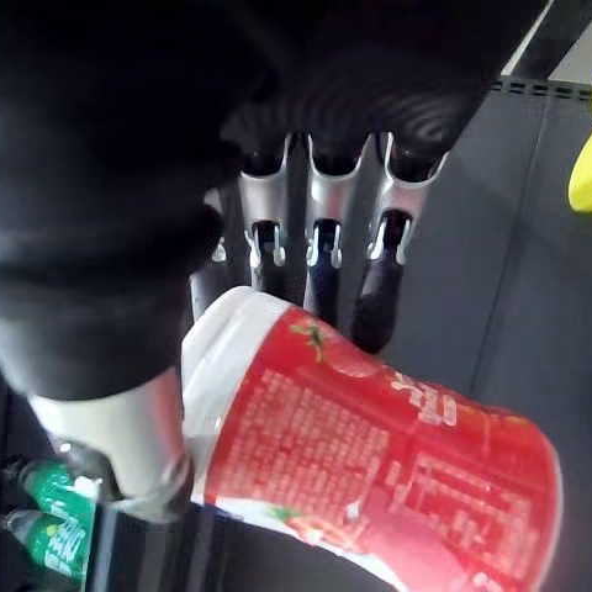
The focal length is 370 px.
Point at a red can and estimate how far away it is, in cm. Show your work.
Position in the image: (323, 447)
Opposite edges: (326, 548), (401, 373)
Size in pixels = sqrt((401 - 326)**2 + (548 - 373)**2) = 190 px
Physical size ~ 5.1 cm
Depth = focal length * physical size / size in pixels = 370 * 5.1 / 190 = 9.9 cm
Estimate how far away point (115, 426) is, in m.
0.068
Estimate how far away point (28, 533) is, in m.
0.469
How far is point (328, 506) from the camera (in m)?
0.093
